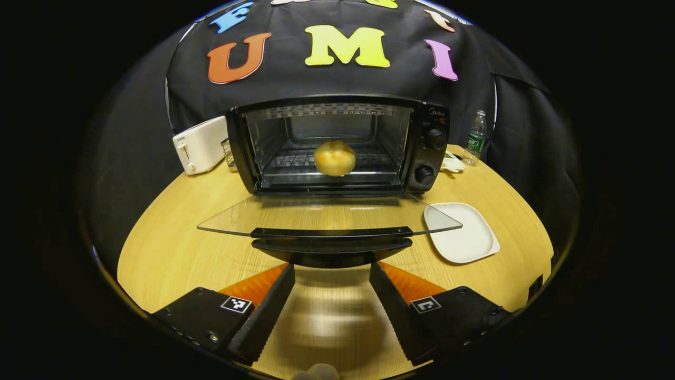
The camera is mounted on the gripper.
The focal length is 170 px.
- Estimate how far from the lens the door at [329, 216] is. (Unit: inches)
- About 10 inches from the camera.
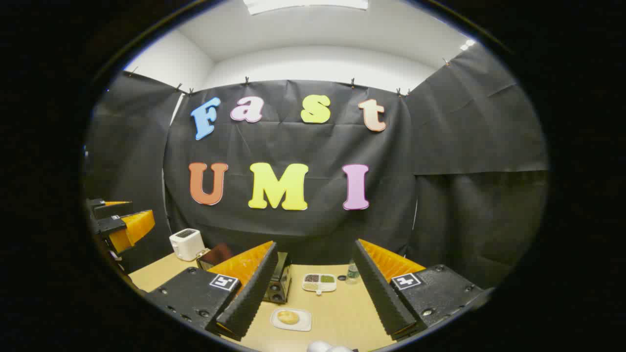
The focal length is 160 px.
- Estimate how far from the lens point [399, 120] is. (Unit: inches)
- About 38 inches from the camera.
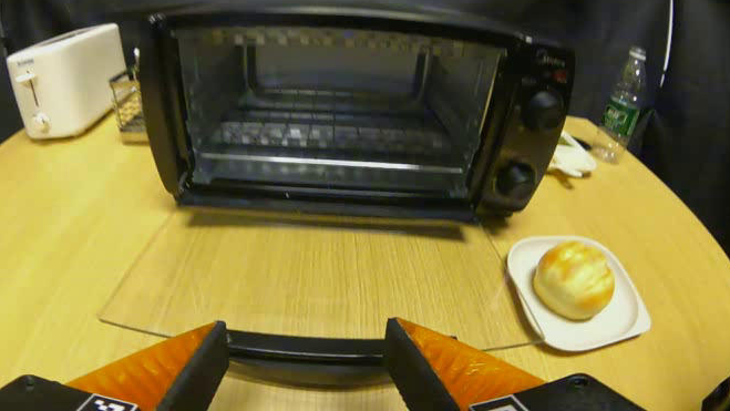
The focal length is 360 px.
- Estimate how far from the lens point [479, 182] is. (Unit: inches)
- About 11 inches from the camera.
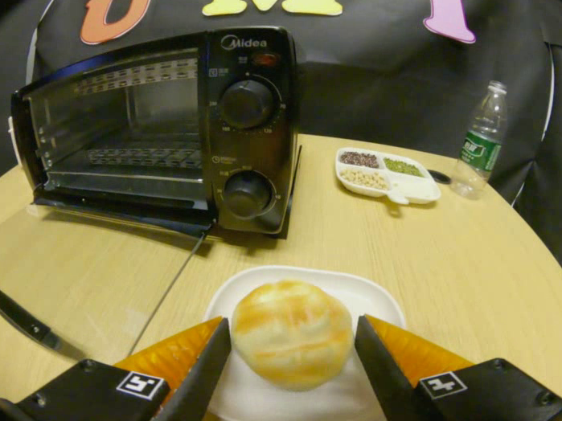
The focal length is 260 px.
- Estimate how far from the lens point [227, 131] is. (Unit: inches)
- About 7 inches from the camera.
